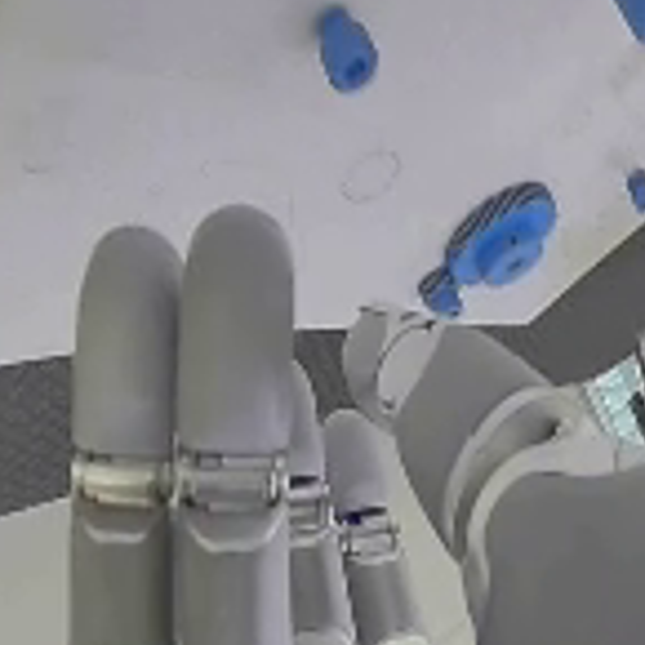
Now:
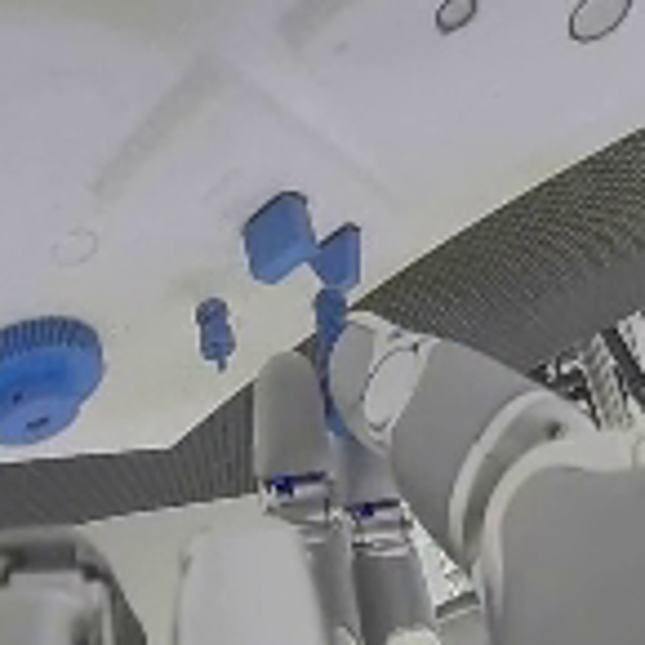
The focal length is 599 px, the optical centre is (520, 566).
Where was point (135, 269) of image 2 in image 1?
[592, 147]
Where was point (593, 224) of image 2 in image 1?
out of view
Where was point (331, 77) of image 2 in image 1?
out of view
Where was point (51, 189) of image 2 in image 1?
[580, 73]
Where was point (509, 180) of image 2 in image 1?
out of view
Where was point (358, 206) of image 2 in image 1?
out of view
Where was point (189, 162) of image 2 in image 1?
out of view
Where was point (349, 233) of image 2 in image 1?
out of view
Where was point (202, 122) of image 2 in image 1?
out of view
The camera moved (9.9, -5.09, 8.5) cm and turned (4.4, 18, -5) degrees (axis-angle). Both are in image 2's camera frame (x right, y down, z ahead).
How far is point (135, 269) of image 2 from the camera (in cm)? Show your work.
In image 1: (592, 147)
Lens distortion: too large to triangulate
Depth by eye ≈ 17.3 cm
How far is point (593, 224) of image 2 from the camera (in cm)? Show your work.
In image 1: out of view, so can't triangulate
Depth by eye ≈ 34.8 cm
